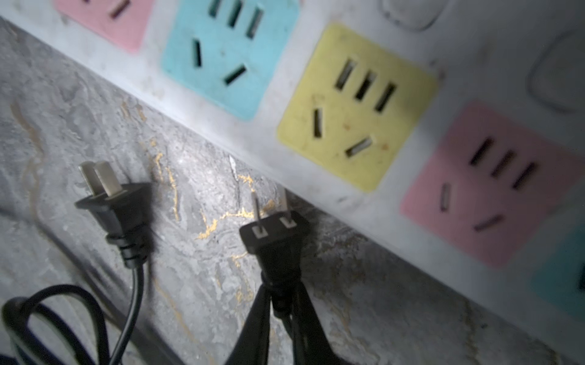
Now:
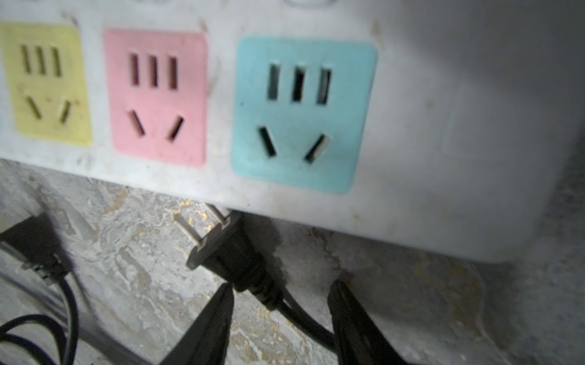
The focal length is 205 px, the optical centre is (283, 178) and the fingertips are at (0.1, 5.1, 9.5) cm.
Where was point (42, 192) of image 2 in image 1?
[160, 162]
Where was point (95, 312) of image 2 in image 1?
[156, 306]
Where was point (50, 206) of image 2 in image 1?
[162, 180]
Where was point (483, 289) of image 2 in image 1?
out of view
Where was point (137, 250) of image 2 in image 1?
[251, 264]
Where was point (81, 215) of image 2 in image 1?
[200, 205]
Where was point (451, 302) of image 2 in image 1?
out of view
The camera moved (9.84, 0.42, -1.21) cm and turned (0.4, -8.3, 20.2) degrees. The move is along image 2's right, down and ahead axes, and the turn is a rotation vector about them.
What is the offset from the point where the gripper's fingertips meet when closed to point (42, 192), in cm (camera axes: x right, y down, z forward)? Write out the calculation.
Same point in image 1: (160, 162)
Lens distortion: small
Without the rotation = (160, 162) rotated by (-0.4, 8.3, -20.2) degrees = (199, 200)
Disparity in x = 199 - 42 = 157 px
Pixels from centre = 199 - 283 = -84 px
Depth = (focal length * move right - pixels from centre * move ahead) / disparity = (205 * 9.84 - (-84) * (-1.21)) / 157 = (2017.2 - 101.64) / 157 = 1915.56 / 157 = 12.2 cm
Right of the camera = (x - centre x) * depth / focal length = (42 - 283) * 12.2 / 205 = -14.3 cm
Down from the camera = (y - centre y) * depth / focal length = (192 - 178) * 12.2 / 205 = 0.8 cm
From the fingertips = (right, down, depth) - fingertips = (-14.3, 0.8, 12.2) - (0.1, 5.1, 9.5) = (-14.4, -4.3, 2.7) cm
If I closed now, would that point be between the fingertips? no
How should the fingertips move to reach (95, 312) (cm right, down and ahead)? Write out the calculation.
Same point in image 1: (156, 306)
Lens distortion: small
Without the rotation = (156, 306) rotated by (-0.4, 8.3, -20.2) degrees = (241, 330)
Disparity in x = 241 - 95 = 146 px
Pixels from centre = 241 - 283 = -42 px
Depth = (focal length * move right - pixels from centre * move ahead) / disparity = (205 * 9.84 - (-42) * (-1.21)) / 146 = (2017.2 - 50.82) / 146 = 1966.38 / 146 = 13.5 cm
Right of the camera ≈ -12.4 cm
Down from the camera ≈ 8.3 cm
From the fingertips = (right, down, depth) - fingertips = (-12.4, 8.3, 13.5) - (0.1, 5.1, 9.5) = (-12.5, 3.2, 4.0) cm
If I closed now, would that point be between the fingertips? no
